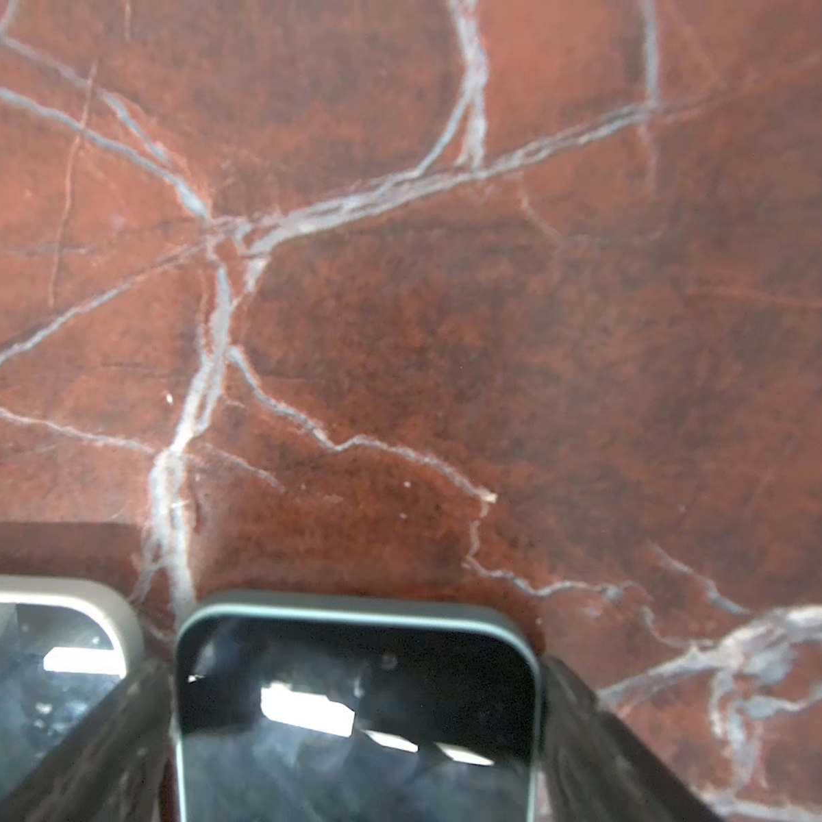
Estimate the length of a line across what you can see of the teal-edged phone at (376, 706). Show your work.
Physical size ≈ 7.1 cm
Opposite edges: (177, 706), (540, 706)
Size in pixels = 540 - 177 = 363 px
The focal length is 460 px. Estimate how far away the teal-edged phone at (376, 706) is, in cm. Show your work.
Depth = focal length · physical size / size in pixels = 460 · 7.1 / 363 = 9.0 cm
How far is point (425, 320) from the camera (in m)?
0.087
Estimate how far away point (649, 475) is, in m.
0.089
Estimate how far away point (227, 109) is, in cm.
8.4
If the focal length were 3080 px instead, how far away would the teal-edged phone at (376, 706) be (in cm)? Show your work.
Depth = focal length · physical size / size in pixels = 3080 · 7.1 / 363 = 60.2 cm
